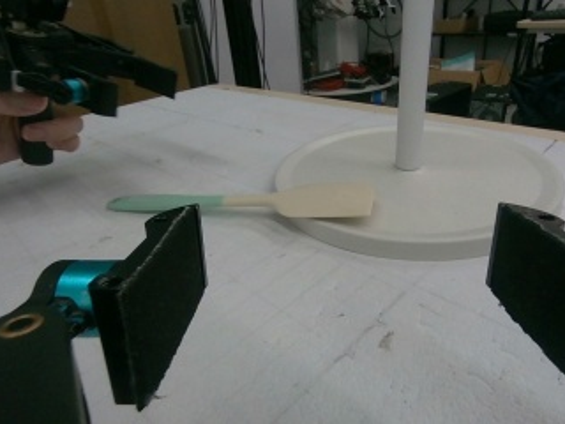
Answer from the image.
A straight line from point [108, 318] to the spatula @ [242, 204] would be 0.2 m long.
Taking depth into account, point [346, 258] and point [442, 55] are 3.1 m apart.
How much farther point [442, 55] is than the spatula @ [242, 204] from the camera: 2.5 m.
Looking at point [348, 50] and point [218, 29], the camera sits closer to point [218, 29].
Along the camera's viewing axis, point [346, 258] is 0.2 m out.
